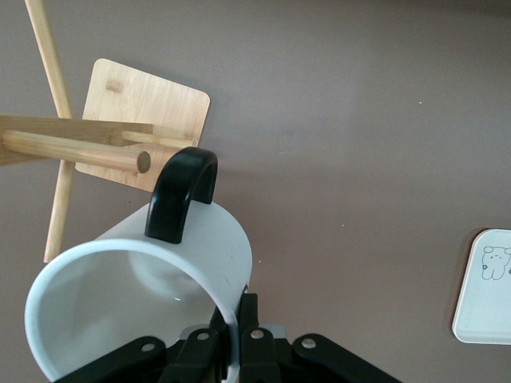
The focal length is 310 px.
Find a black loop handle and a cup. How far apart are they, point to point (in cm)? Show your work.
Black loop handle: pixel (183, 195), depth ≈ 12.3 cm
Cup: pixel (144, 294), depth ≈ 19.7 cm
Difference across the image ≈ 7.7 cm
Depth difference = 19.7 - 12.3 = 7.4 cm
Total distance = √(difference across the image² + depth difference²) = √(7.7² + 7.4²) = 10.7 cm
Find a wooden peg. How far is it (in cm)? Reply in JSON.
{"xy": [76, 150], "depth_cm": 13.8}
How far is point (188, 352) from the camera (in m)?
0.106
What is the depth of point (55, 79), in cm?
21.1
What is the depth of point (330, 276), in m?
0.518
